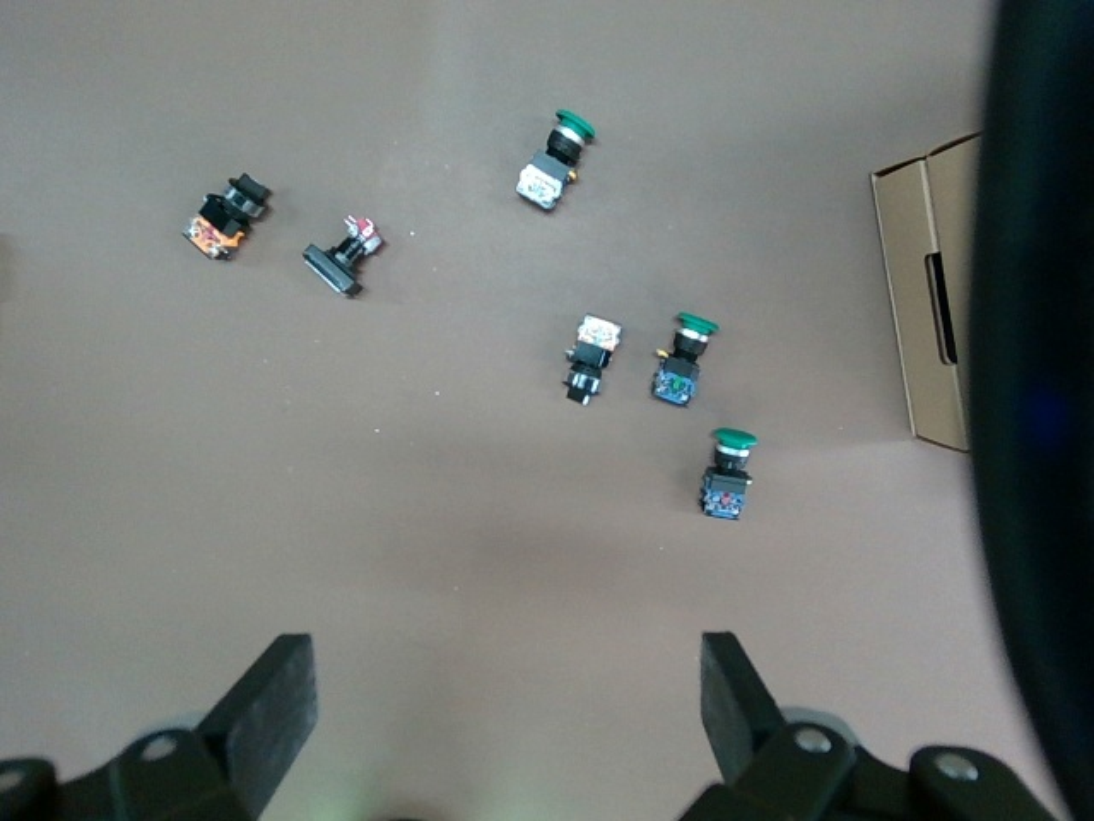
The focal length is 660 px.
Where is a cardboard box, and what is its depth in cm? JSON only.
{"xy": [925, 195], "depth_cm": 51.0}
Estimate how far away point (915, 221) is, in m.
0.532
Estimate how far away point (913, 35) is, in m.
0.559
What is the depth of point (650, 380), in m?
0.609
